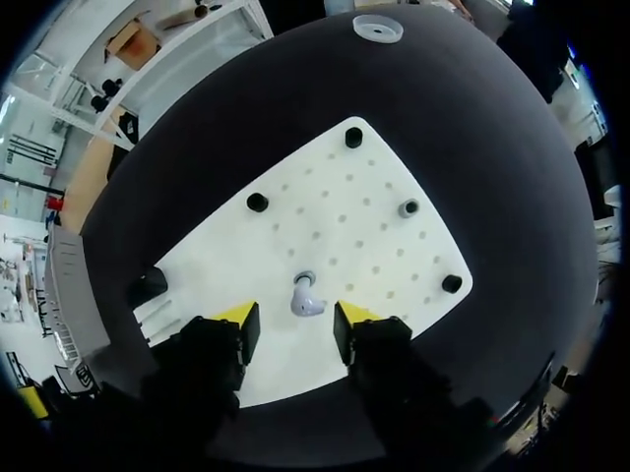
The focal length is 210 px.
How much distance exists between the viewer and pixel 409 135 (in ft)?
0.447

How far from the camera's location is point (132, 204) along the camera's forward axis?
18.7cm

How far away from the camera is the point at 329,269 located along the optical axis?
0.132 meters

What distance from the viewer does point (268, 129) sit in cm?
15.8

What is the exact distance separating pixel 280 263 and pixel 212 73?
244 millimetres

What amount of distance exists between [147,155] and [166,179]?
6.6 cm

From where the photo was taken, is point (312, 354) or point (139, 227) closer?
point (312, 354)

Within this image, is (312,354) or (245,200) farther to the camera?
(245,200)

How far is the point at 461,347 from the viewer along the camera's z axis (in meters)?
0.110

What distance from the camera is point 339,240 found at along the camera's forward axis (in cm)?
13.3

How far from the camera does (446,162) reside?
0.422 feet

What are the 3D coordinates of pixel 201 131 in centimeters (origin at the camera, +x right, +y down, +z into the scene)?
(-10.2, -9.8, 17.4)

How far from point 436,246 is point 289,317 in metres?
0.111

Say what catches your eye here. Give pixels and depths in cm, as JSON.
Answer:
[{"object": "white board", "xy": [335, 211], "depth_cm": 13.6}, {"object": "earbud", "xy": [304, 295], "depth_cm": 10.4}, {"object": "black pegs", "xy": [257, 202], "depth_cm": 13.7}]

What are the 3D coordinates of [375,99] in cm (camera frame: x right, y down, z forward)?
(6.1, -11.0, 14.4)

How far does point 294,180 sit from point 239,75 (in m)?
0.154

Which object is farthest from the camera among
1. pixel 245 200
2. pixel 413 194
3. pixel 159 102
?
pixel 159 102

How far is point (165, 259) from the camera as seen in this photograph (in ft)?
0.522
